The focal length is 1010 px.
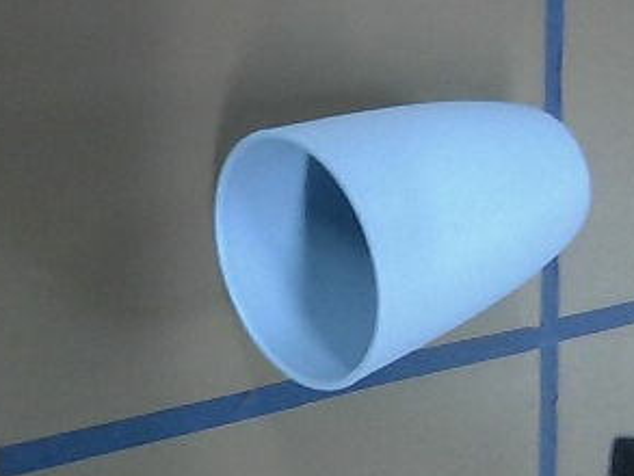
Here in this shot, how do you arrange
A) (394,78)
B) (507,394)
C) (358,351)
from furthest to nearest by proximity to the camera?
(507,394) > (394,78) > (358,351)

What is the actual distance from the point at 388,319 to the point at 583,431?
19.2cm

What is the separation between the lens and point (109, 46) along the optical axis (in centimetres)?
30.1

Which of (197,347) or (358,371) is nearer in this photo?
(358,371)

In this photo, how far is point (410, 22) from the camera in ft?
1.19

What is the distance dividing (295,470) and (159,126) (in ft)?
0.43

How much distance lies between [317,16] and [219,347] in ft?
0.38

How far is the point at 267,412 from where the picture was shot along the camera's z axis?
347 mm

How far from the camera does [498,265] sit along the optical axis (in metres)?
0.31

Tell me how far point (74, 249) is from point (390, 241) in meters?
0.10

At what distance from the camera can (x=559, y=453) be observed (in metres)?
0.43

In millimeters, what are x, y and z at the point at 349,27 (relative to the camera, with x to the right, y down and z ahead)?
(11, -72, 348)

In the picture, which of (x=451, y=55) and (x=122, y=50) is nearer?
(x=122, y=50)

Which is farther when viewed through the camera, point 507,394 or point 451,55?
point 507,394

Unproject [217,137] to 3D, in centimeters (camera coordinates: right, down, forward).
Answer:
(-3.2, -3.3, 32.5)

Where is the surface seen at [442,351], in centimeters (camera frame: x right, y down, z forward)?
(4.7, 4.3, 38.8)

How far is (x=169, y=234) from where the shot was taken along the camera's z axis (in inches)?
12.59

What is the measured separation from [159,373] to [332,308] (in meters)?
0.06

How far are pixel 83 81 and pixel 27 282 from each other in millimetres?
62

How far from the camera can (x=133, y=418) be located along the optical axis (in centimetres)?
31.9

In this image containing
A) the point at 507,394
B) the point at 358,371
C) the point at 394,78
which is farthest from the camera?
the point at 507,394

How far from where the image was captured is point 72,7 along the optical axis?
0.29 meters

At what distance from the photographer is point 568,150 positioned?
33.7cm
